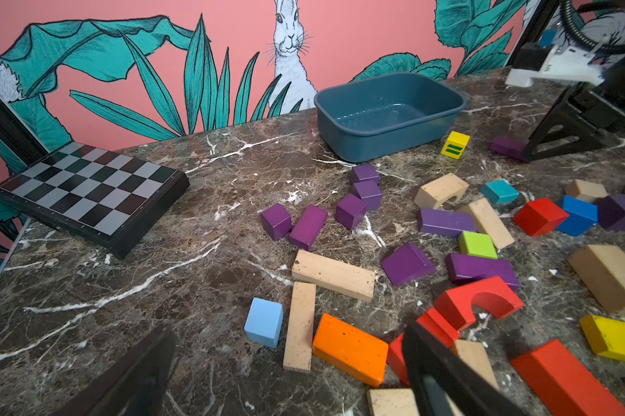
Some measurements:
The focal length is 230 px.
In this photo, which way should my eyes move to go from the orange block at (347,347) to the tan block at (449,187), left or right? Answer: right
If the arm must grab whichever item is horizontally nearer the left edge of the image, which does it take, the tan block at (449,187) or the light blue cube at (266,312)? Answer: the light blue cube
